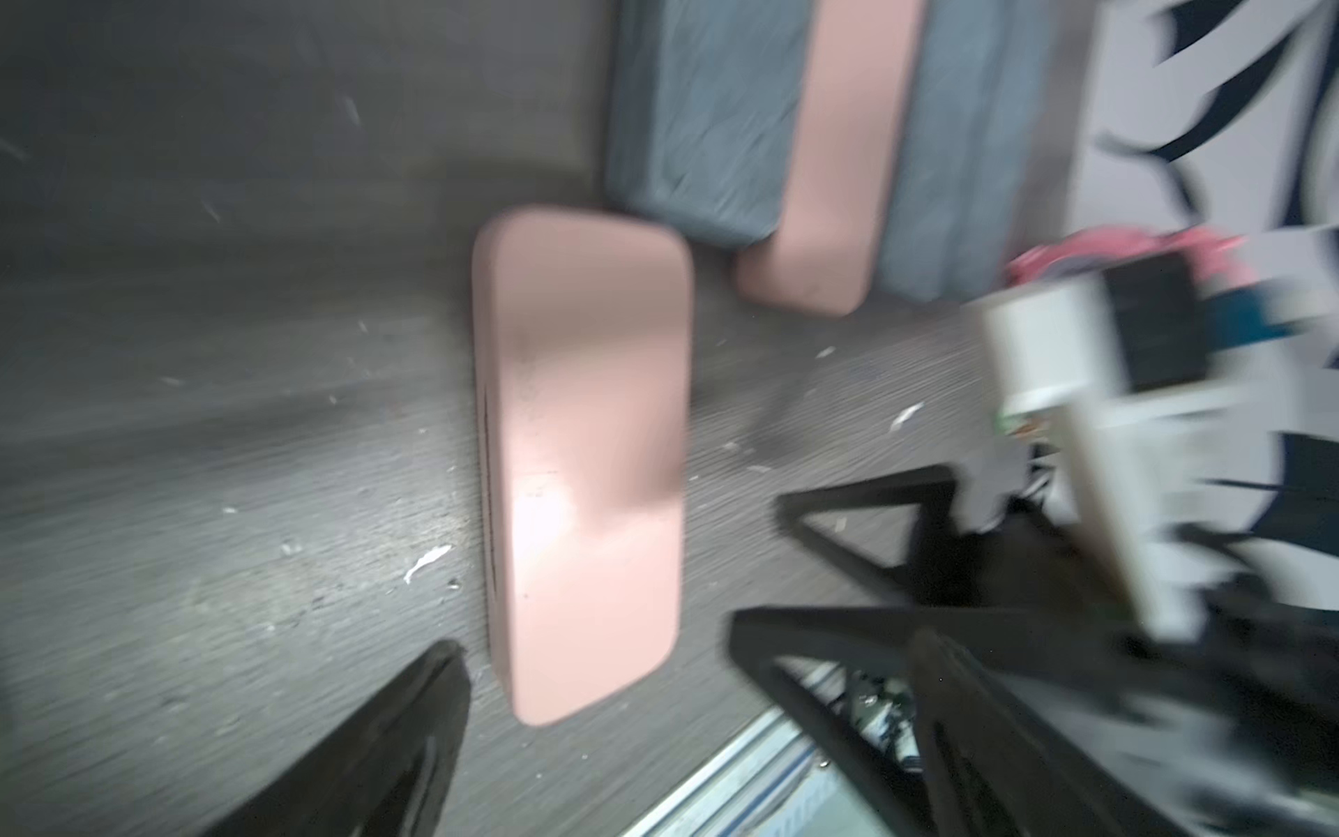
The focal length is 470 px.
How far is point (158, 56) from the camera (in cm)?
10.1
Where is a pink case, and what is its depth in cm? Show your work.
Position in the image: (583, 280)
Endpoints: (582, 211), (582, 707)
Span in the image = 707 - 211 = 496 px
Physical span ~ 15.5 cm
Depth = focal length * physical span / span in the image = 470 * 15.5 / 496 = 14.7 cm
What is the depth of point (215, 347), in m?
0.116
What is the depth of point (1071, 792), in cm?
6.2
